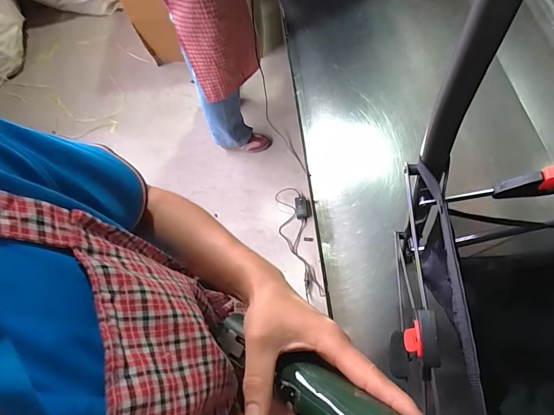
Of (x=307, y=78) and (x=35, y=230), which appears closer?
(x=35, y=230)

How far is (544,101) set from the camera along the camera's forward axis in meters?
0.91

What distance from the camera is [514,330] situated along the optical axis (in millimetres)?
500

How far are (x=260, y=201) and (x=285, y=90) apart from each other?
0.55 metres

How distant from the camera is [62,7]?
6.120 ft

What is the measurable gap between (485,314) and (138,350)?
0.48 meters

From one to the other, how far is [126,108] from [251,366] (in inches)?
73.79

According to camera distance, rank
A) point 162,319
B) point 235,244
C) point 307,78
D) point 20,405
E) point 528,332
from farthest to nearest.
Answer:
point 307,78 → point 528,332 → point 235,244 → point 162,319 → point 20,405

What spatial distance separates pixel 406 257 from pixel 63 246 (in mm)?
498

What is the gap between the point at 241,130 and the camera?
164.4cm

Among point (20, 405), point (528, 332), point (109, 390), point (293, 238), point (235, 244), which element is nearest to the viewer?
point (20, 405)

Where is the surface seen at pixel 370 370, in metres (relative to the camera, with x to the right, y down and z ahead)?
(0.065, 0.114, 0.250)

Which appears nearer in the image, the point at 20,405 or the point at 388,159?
the point at 20,405

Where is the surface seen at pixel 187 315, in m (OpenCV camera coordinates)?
(-0.065, 0.079, 0.273)

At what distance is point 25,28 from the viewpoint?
1.85 meters

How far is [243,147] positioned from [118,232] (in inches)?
56.43

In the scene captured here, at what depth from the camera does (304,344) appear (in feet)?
0.90

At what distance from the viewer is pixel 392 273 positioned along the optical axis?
696 millimetres

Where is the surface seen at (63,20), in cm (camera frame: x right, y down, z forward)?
(-106.1, -93.8, 190.0)

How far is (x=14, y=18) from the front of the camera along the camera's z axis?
1764 mm

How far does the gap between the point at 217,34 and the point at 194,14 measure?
3.96 inches

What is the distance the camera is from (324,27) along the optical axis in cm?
101.3

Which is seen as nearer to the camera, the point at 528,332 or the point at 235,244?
the point at 235,244
